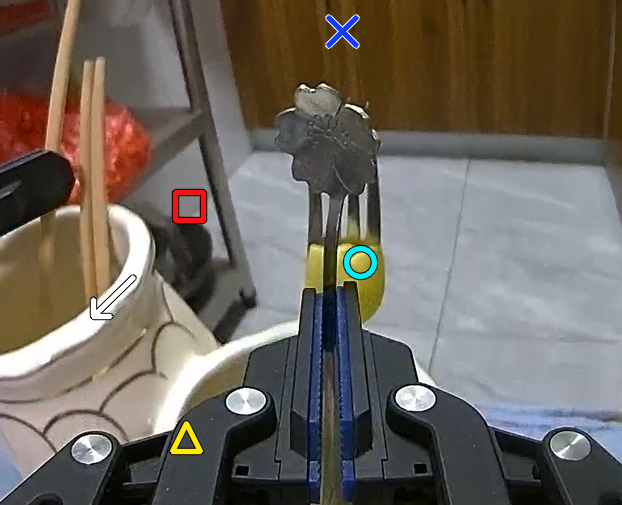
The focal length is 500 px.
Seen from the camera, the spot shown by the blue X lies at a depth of 137.5 cm.
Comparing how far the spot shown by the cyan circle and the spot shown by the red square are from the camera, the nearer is the spot shown by the cyan circle.
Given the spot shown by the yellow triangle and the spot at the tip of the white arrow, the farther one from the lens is the spot at the tip of the white arrow.
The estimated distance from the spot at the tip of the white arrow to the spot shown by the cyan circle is 7.6 cm.
